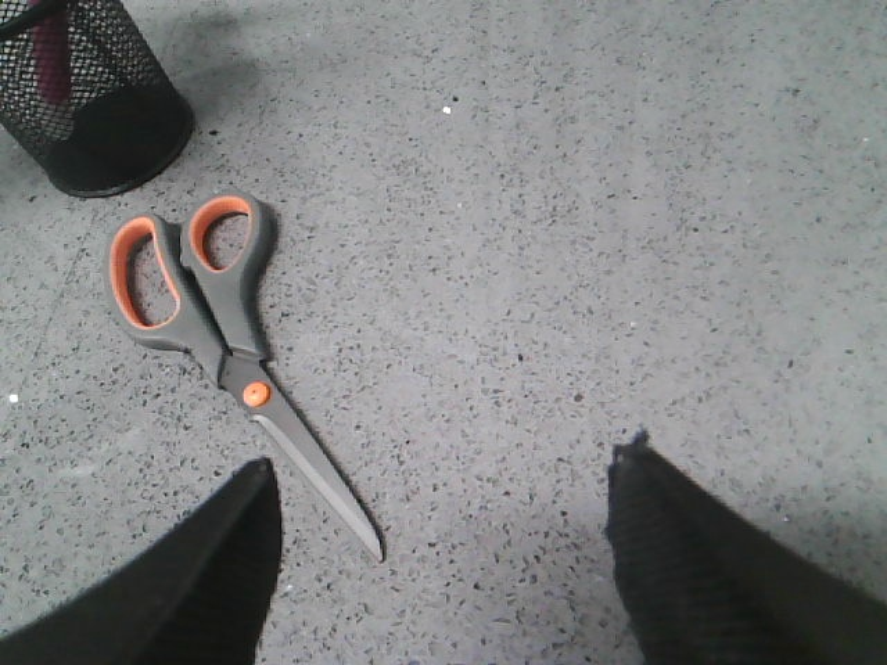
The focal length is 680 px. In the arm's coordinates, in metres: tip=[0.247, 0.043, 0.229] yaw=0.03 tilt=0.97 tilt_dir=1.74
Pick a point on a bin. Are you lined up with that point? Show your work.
Bin: at (97, 103)
Going straight down, the gripper lands at: (533, 624)
Offset right in the image ≈ -0.179 m
Offset up in the image ≈ 0.235 m
Image right, in the arm's axes = (cos(yaw), sin(yaw)) = (cos(0.03), sin(0.03)) = (1.000, 0.030)
Image up, in the arm's axes = (-sin(yaw), cos(yaw)) = (-0.030, 1.000)
Move = offset right × image right + offset up × image up = -0.179 × (1.000, 0.030) + 0.235 × (-0.030, 1.000) = (-0.186, 0.230) m
Goal = tip + move = (0.247, 0.043) + (-0.186, 0.230) = (0.061, 0.273) m
Distance to move = √((-0.186)² + 0.230²) = 0.296 m
Lined up (within 0.02 m)? 0.296 ≥ 0.02, so no
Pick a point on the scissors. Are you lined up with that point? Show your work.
Scissors: at (208, 299)
Going straight down, the gripper lands at: (533, 624)
Offset right in the image ≈ -0.124 m
Offset up in the image ≈ 0.135 m
Image right, in the arm's axes = (cos(yaw), sin(yaw)) = (cos(0.03), sin(0.03)) = (1.000, 0.030)
Image up, in the arm's axes = (-sin(yaw), cos(yaw)) = (-0.030, 1.000)
Move = offset right × image right + offset up × image up = -0.124 × (1.000, 0.030) + 0.135 × (-0.030, 1.000) = (-0.128, 0.131) m
Goal = tip + move = (0.247, 0.043) + (-0.128, 0.131) = (0.119, 0.174) m
Distance to move = √((-0.128)² + 0.131²) = 0.183 m
Lined up (within 0.02 m)? 0.183 ≥ 0.02, so no
